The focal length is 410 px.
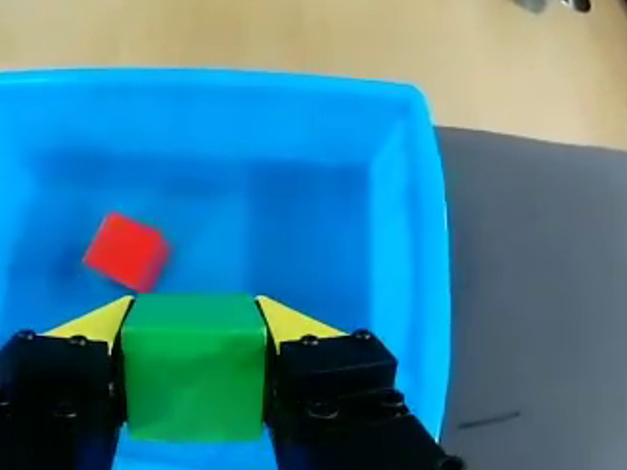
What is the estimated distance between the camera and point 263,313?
0.110m

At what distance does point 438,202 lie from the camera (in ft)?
0.531

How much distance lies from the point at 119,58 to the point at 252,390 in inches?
49.58

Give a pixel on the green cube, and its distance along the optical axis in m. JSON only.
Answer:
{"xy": [194, 369], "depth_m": 0.089}

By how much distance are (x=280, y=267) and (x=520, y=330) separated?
0.513 ft

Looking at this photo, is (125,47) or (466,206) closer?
(466,206)

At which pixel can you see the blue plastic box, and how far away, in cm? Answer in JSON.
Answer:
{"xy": [194, 81], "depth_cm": 16.0}

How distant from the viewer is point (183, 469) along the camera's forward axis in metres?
0.120

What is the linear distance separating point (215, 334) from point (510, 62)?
150.9 centimetres

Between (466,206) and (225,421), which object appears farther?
(466,206)

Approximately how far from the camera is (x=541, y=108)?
1.216 meters

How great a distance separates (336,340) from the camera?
0.096 metres

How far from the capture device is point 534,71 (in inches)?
49.61

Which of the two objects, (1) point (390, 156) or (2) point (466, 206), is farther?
(2) point (466, 206)

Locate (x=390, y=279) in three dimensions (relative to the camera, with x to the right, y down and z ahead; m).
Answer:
(0.037, 0.022, 0.192)

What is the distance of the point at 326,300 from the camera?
21.3cm

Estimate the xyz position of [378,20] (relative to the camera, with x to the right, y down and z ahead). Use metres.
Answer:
(0.251, -0.692, 1.214)

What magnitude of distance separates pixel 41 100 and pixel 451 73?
1268 mm

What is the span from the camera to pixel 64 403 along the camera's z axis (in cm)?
6.2
